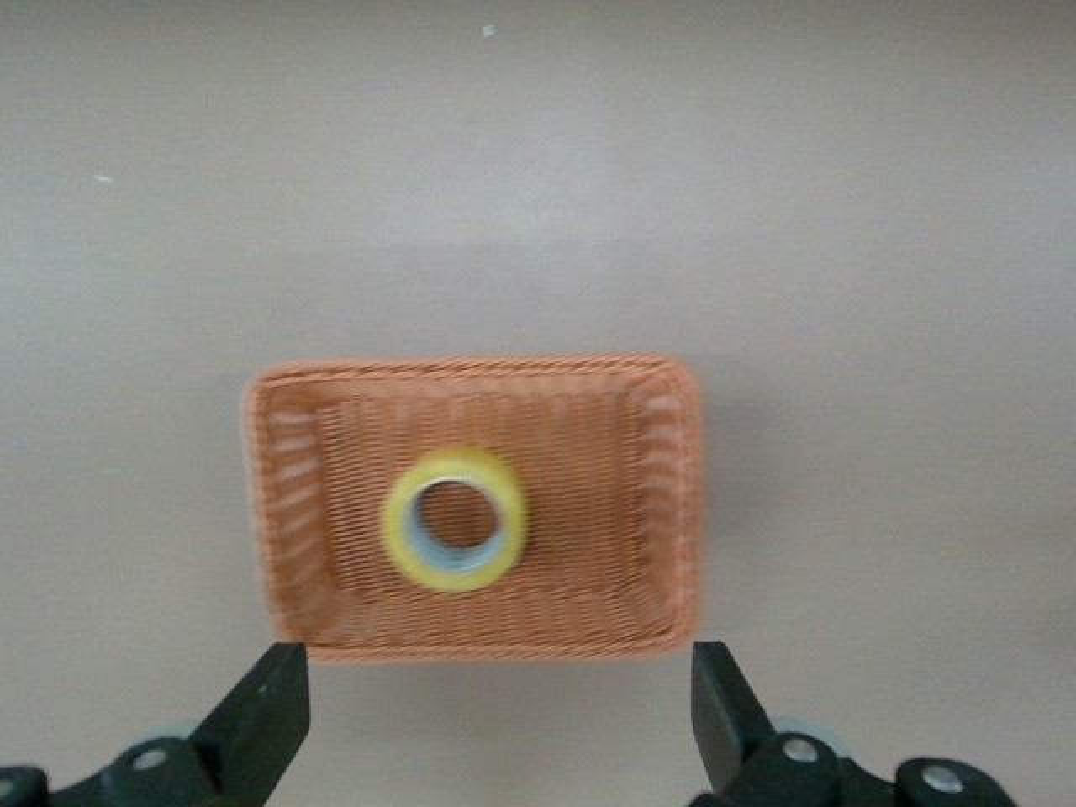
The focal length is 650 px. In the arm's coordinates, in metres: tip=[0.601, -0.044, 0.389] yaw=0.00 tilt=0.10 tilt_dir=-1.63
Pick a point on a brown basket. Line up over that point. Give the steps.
Brown basket: at (599, 432)
Going straight down, the gripper lands at: (533, 401)
Gap right in the image ~ 0.055 m
Gap up in the image ~ -0.028 m
Image right, in the arm's axes = (cos(yaw), sin(yaw)) = (cos(0.00), sin(0.00)) = (1.000, 0.000)
Image up, in the arm's axes = (-sin(yaw), cos(yaw)) = (0.000, 1.000)
Move = gap right * image right + gap up * image up = 0.055 * (1.000, 0.000) + (-0.028) * (0.000, 1.000) = (0.055, -0.028) m
Goal = tip + move = (0.601, -0.044) + (0.055, -0.028) = (0.656, -0.072) m
Distance to move = sqrt(0.055**2 + (-0.028)**2) = 0.062 m
Lined up before moving (within 0.02 m)? 0.062 >= 0.02, so no
